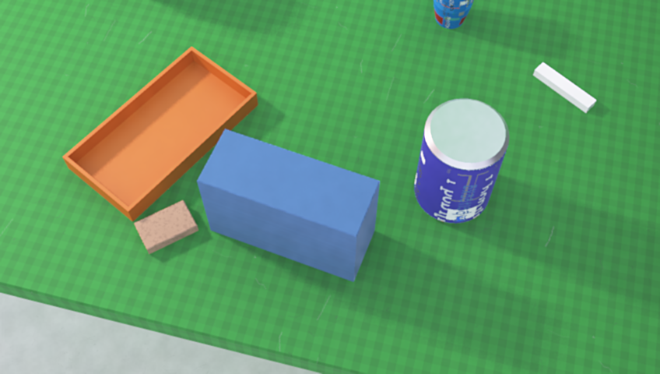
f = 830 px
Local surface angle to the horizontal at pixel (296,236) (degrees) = 90
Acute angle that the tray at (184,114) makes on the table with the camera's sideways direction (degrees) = 50
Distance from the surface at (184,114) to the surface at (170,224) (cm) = 13.1
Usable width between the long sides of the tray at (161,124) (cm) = 8.7
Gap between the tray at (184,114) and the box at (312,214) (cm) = 4.6
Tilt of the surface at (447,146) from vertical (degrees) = 90
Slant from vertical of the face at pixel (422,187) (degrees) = 0
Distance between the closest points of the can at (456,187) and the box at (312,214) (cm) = 5.1
